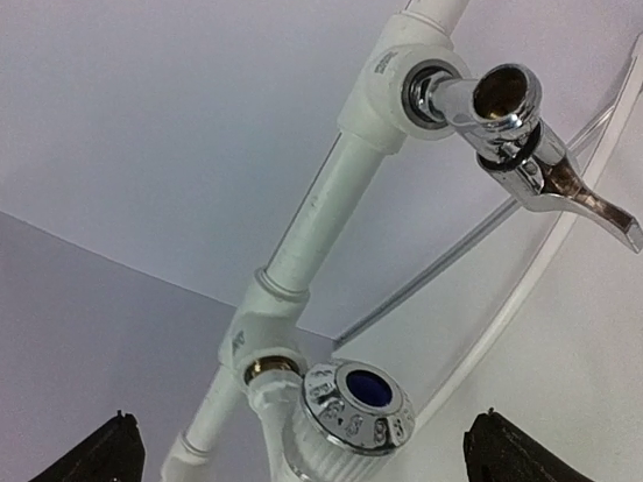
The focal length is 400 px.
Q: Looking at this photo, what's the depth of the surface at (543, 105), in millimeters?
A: 511 millimeters
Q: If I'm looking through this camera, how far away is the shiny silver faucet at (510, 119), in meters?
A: 0.096 meters
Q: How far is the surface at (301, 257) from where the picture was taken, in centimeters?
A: 19.7 centimeters
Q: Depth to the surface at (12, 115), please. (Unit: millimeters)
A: 561 millimeters
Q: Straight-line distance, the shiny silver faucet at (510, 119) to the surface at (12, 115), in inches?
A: 31.5 inches
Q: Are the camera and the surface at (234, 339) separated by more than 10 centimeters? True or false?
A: true
